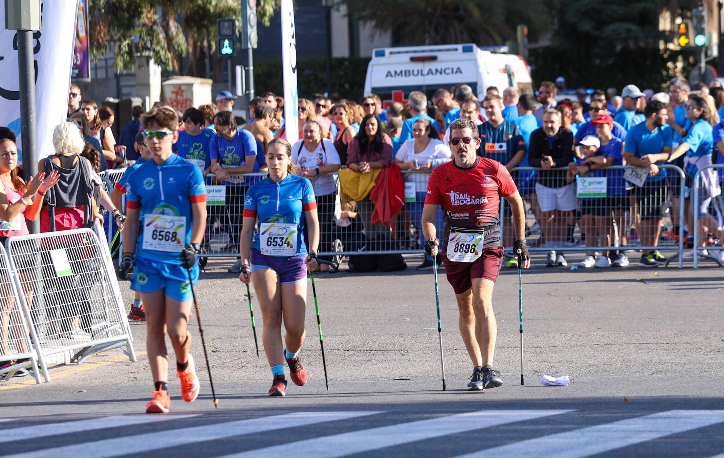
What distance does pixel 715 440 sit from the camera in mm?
5859

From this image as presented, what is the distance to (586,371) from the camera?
816 centimetres

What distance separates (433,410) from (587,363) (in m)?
2.10

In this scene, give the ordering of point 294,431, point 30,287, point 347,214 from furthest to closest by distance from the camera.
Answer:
point 347,214, point 30,287, point 294,431

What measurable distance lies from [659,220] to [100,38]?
49.4ft

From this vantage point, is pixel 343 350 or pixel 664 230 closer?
pixel 343 350

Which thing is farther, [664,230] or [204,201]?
[664,230]

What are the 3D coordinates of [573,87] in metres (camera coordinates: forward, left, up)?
(45.97, -9.15, 6.12)

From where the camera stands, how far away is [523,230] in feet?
26.3

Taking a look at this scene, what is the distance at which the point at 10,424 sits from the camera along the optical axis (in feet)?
21.3

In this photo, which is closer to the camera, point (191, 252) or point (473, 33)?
point (191, 252)

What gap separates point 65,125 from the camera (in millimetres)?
9102

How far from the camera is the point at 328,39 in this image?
3366cm

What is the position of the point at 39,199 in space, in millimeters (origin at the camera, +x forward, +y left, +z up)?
(8656, 2625, 242)

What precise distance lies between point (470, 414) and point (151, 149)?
269 cm

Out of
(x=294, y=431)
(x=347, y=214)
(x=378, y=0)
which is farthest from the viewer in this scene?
(x=378, y=0)

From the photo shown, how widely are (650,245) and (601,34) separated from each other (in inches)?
1252

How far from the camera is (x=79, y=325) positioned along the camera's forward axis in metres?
8.53

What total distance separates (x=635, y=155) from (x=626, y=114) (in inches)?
118

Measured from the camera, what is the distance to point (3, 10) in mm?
9688

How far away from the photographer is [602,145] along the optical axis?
1342 centimetres

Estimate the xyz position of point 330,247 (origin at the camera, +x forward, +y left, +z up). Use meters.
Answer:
(13.57, 0.40, -0.24)

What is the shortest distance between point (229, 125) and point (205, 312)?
10.1ft
